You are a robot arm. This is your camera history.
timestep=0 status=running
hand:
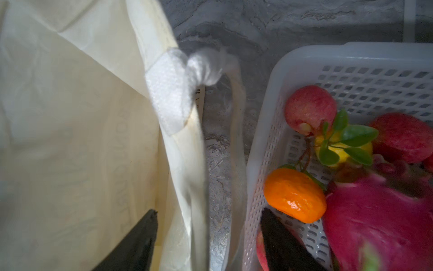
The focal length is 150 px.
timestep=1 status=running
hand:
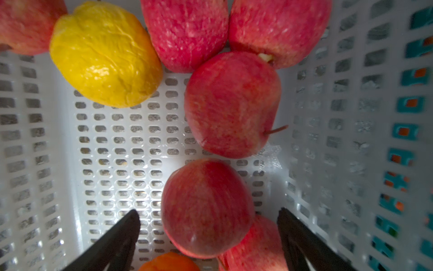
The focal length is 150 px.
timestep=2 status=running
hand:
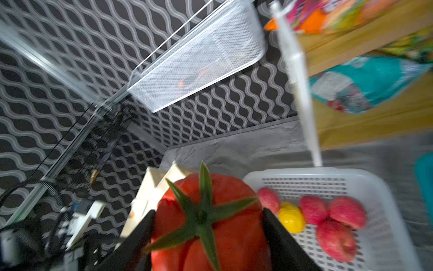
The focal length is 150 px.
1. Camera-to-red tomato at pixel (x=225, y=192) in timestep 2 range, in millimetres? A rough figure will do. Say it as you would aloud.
Eighty-six millimetres
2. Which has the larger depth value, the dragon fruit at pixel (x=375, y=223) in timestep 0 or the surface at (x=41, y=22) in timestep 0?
The dragon fruit at pixel (x=375, y=223) in timestep 0
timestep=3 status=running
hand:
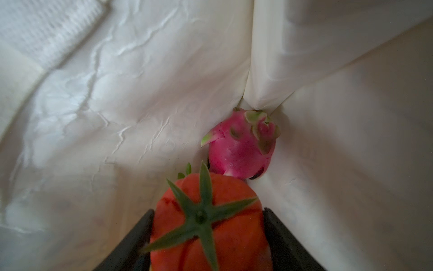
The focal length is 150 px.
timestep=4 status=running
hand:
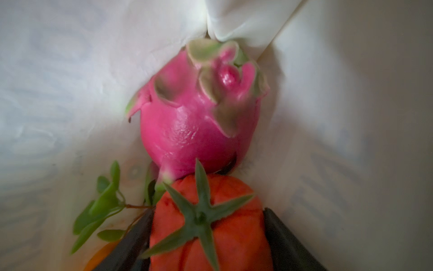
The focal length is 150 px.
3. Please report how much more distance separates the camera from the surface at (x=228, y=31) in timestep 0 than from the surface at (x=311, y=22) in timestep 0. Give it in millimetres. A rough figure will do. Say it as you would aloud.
Fifty-six millimetres
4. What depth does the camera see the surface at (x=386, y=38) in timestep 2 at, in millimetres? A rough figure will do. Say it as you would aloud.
One hundred fifty millimetres
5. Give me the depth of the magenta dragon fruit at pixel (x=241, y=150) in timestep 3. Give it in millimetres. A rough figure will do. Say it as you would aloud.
One hundred sixty-five millimetres
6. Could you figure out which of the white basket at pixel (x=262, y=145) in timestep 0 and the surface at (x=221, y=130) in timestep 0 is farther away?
The surface at (x=221, y=130) in timestep 0
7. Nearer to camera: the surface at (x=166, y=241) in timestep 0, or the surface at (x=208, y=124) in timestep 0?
The surface at (x=166, y=241) in timestep 0
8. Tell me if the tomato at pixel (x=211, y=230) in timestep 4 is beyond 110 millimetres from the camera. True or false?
False
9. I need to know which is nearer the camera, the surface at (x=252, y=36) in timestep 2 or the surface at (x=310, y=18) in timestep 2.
The surface at (x=310, y=18) in timestep 2
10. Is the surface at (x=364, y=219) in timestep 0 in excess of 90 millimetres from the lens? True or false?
True
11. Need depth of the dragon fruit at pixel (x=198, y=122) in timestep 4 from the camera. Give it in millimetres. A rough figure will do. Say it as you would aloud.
Seventy-six millimetres
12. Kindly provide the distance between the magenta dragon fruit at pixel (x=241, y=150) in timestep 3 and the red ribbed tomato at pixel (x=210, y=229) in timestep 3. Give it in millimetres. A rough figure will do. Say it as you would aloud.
One hundred four millimetres
